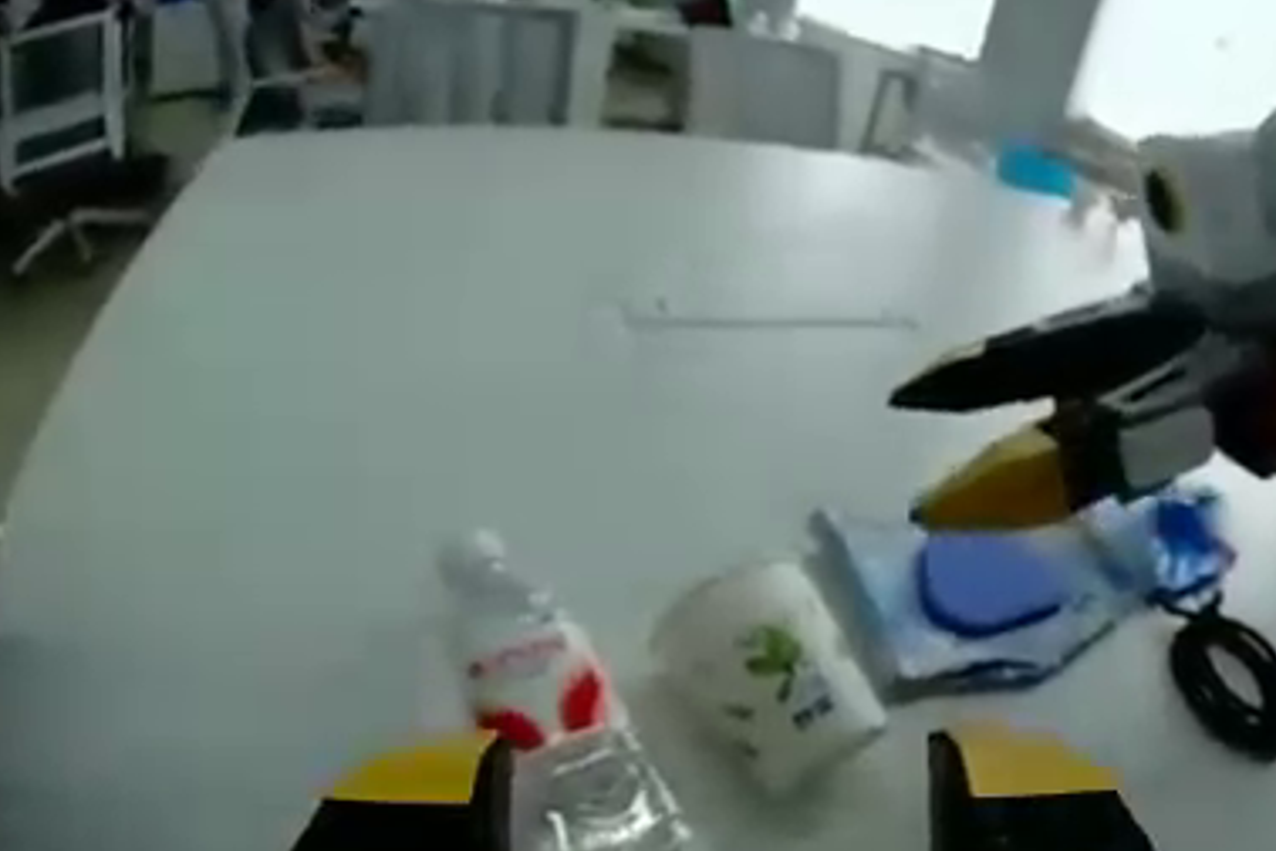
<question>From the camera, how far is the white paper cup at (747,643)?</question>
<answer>25.4 cm</answer>
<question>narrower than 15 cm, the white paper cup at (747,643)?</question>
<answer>yes</answer>
